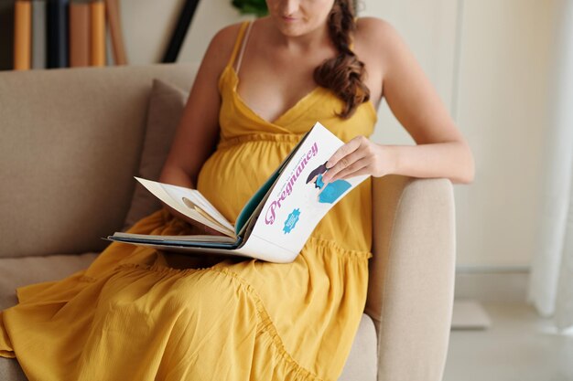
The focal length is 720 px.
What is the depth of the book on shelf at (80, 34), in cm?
279.1
